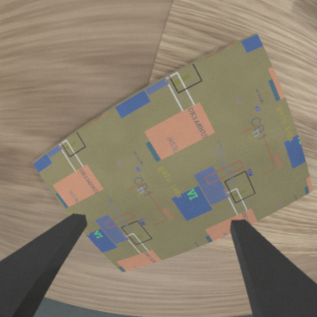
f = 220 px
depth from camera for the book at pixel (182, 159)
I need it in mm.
140 mm.
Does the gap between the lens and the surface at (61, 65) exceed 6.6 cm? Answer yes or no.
Yes.
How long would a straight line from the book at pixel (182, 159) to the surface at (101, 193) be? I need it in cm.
6 cm.
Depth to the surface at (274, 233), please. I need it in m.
0.19 m.
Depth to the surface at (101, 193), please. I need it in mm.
155 mm.
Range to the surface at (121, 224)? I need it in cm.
16 cm.
